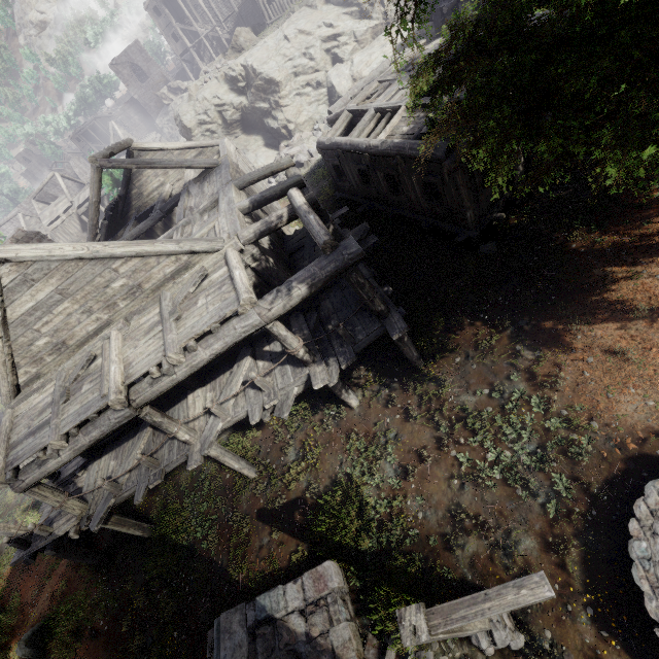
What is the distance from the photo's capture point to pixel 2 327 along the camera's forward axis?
28.8ft

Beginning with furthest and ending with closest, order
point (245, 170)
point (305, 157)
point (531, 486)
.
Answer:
point (305, 157) → point (245, 170) → point (531, 486)

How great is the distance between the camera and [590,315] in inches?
336

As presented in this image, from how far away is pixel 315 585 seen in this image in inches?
311

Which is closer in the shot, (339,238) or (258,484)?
(339,238)

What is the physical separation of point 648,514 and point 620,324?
4.32m

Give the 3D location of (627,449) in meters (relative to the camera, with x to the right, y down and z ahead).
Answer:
(6.15, 2.47, 6.80)

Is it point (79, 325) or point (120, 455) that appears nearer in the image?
point (79, 325)

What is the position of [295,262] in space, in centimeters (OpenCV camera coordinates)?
(-134, -263, 1284)

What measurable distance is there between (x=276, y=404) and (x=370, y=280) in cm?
458

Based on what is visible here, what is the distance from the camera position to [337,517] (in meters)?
9.19

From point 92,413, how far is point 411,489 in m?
8.46

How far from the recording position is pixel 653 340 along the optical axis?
7.56 metres

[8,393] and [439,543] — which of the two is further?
[8,393]

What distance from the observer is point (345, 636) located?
703 centimetres

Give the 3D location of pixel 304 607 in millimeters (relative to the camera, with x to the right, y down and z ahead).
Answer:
(-595, 6547, 7773)

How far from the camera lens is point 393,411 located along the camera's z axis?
32.9 feet

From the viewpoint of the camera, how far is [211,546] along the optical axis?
1073 centimetres

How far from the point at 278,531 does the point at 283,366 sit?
195 inches

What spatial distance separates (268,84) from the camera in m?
23.7

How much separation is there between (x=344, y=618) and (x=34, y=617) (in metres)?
14.2

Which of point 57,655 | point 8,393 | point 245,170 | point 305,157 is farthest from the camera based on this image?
point 305,157

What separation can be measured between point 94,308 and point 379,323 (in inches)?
312
